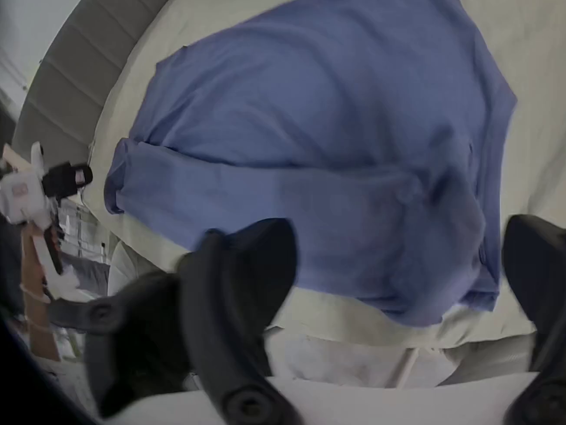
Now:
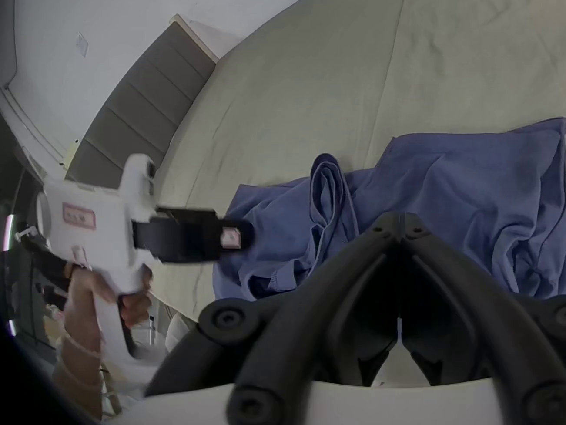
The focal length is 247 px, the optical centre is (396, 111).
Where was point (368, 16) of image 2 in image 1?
out of view
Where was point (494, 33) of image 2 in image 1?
out of view
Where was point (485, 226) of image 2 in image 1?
[412, 190]
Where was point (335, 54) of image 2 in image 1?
out of view
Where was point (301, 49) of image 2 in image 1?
out of view
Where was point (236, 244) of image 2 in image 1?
moved
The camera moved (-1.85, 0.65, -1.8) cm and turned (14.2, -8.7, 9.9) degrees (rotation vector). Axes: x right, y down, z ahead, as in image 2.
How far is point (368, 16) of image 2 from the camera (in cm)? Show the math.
Match in image 1: out of view, so can't triangulate
Depth by eye ≈ 52.5 cm
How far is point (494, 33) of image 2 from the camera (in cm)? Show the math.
Match in image 1: out of view, so can't triangulate
Depth by eye ≈ 32.1 cm
